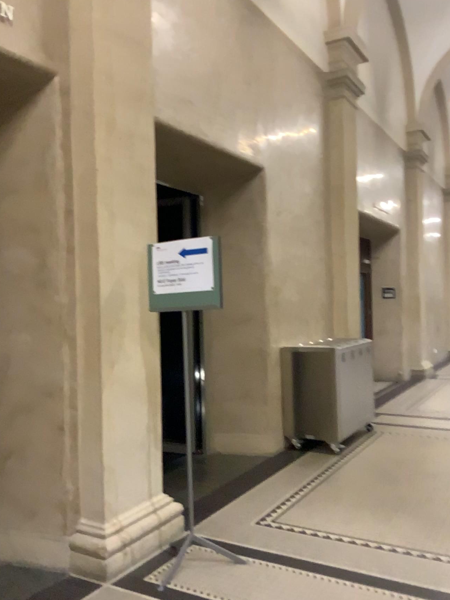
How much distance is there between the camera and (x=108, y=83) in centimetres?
316

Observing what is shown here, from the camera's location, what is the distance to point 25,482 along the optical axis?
10.2ft

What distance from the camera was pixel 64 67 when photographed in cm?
309

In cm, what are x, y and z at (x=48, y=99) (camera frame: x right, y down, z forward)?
(-98, -112, 309)

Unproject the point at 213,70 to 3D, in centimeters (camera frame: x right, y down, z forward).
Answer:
(-9, -186, 451)

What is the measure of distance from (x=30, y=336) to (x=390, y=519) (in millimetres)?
2551

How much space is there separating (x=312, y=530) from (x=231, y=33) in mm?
4001

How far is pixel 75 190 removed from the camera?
309cm

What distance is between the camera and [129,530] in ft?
10.1

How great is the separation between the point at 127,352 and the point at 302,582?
1.55 meters

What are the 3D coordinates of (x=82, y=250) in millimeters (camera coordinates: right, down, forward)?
(-789, -274, 3076)

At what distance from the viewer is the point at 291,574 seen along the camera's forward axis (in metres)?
2.91

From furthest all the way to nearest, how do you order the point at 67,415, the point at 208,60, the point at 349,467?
the point at 349,467 > the point at 208,60 > the point at 67,415

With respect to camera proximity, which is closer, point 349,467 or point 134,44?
point 134,44

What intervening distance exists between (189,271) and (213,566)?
1620 mm

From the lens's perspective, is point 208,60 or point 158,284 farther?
point 208,60

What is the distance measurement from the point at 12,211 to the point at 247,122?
8.37 feet

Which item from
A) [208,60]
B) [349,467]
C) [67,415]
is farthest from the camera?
[349,467]

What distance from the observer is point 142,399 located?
131 inches

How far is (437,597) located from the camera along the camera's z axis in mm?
2651

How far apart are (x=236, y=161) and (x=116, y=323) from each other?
2.25 metres

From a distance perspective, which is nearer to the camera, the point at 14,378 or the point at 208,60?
the point at 14,378

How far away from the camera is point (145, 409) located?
11.0 ft
